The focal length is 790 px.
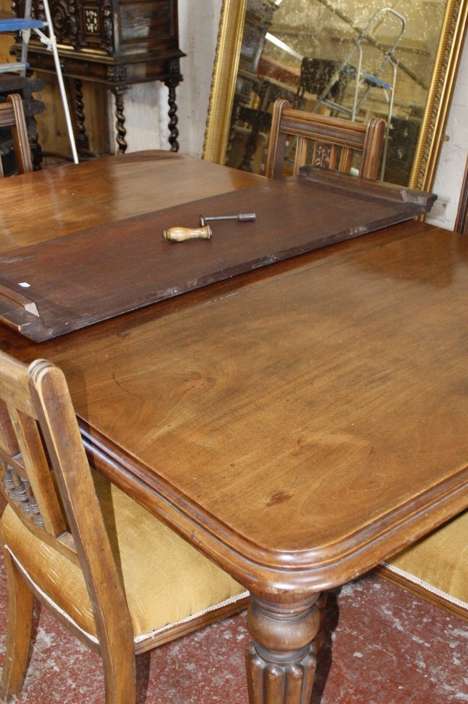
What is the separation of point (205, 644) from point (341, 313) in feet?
2.54

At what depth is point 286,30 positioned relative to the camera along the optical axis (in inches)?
136

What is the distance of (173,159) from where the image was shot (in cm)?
247

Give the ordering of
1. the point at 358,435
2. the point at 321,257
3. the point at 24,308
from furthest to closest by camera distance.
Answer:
1. the point at 321,257
2. the point at 24,308
3. the point at 358,435

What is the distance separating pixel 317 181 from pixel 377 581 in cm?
104

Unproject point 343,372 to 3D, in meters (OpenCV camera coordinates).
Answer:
(0.17, 0.03, 1.26)

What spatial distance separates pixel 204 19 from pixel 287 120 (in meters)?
2.11

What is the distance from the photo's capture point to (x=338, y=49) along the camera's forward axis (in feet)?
10.7

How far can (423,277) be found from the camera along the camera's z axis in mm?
1623

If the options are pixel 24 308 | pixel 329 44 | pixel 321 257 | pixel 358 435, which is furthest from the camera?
pixel 329 44

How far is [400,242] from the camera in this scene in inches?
71.1

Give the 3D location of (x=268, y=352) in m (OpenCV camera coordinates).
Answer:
(0.06, 0.00, 1.32)

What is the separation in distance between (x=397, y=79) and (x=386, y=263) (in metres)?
1.65

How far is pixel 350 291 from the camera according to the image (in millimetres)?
1553

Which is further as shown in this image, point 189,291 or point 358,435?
point 189,291

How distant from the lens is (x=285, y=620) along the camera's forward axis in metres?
1.00

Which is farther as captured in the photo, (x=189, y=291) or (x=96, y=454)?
(x=189, y=291)

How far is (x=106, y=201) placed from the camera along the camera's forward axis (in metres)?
2.07

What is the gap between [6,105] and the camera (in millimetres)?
2312

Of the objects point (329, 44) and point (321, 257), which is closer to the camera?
point (321, 257)

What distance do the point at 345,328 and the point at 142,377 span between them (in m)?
0.39

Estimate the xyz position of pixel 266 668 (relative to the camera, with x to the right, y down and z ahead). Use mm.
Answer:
(45, 439, 1067)

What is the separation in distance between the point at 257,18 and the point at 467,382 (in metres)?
2.79
